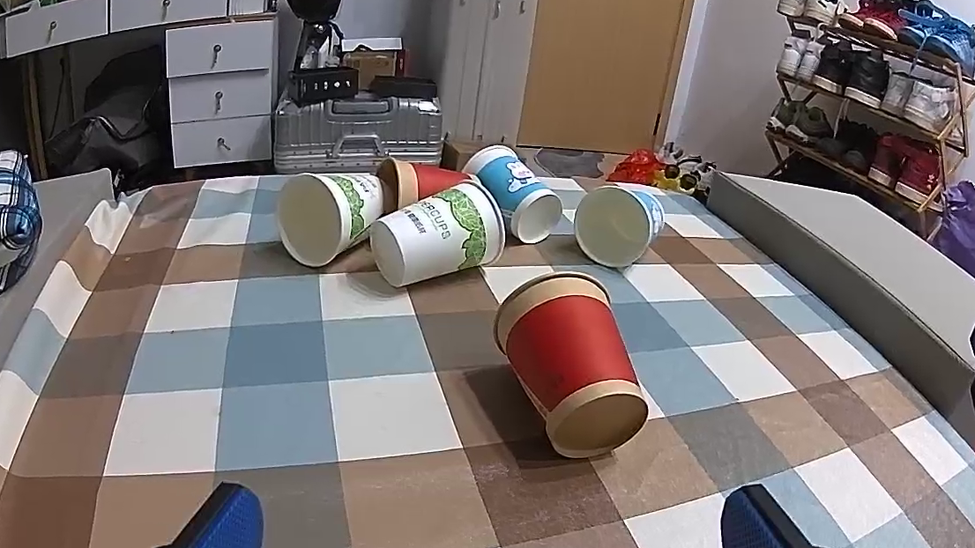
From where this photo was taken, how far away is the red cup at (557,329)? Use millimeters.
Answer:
278mm
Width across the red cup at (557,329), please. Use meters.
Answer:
0.058m
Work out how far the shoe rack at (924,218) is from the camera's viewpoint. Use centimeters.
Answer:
109.9cm
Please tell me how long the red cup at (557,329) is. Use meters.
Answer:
0.102m
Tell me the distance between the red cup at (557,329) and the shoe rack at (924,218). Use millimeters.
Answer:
1436mm
